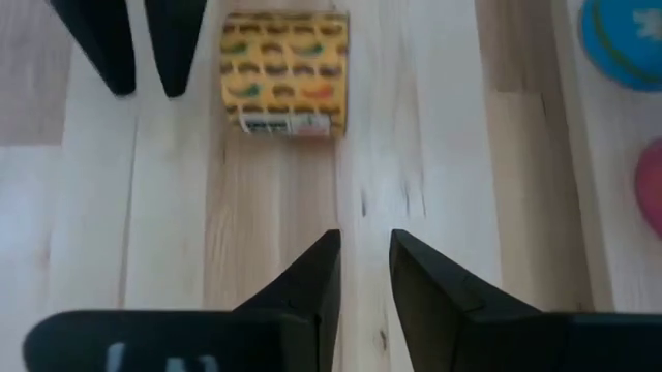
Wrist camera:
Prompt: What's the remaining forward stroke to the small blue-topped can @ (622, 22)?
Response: 7.4 cm.

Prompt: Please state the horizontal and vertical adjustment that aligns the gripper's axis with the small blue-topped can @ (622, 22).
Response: Right by 12.0 cm / up by 7.4 cm.

